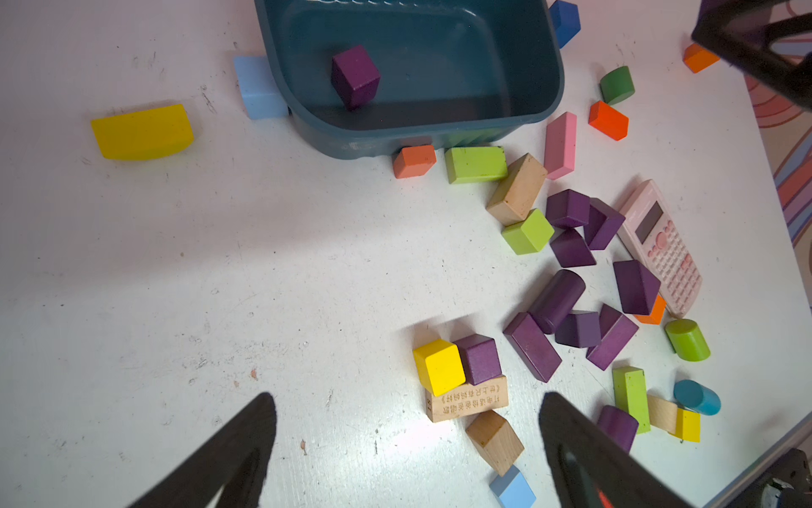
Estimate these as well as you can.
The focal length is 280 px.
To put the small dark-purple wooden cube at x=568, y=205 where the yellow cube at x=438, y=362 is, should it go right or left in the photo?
left
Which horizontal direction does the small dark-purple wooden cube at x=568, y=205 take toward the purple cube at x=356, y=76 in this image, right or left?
left
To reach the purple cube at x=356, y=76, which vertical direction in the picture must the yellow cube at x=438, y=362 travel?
up
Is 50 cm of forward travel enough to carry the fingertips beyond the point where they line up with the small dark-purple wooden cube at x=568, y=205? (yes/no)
yes
